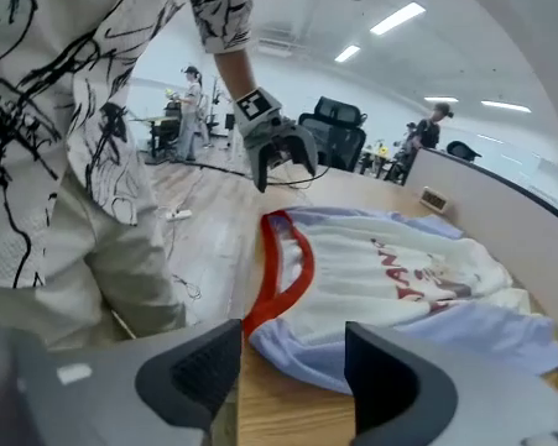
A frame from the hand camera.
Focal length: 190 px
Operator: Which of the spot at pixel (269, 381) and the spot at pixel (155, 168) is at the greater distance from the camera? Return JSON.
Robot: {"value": "spot at pixel (155, 168)"}
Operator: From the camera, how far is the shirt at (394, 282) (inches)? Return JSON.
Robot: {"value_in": 9.2}
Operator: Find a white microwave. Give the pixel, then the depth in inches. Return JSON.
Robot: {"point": null, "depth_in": null}
